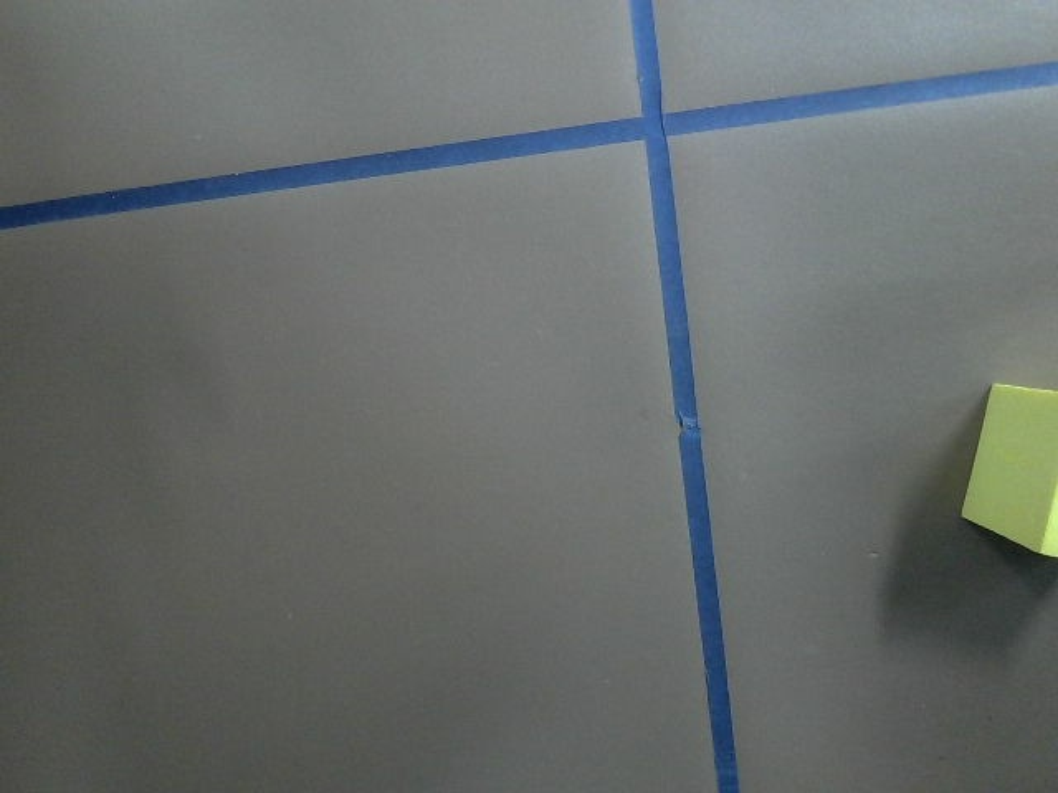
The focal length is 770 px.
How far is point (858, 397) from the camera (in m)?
0.347
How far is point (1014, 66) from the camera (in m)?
0.334
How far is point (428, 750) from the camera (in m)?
0.369
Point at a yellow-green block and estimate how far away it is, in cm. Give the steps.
Pixel: (1012, 496)
Endpoints: (1010, 385), (1010, 537)
Span in pixels = 537 - 385 = 152 px
Real span ≈ 6.6 cm
Distance from the camera = focal length * real span / span in pixels = 770 * 6.6 / 152 = 33.4 cm
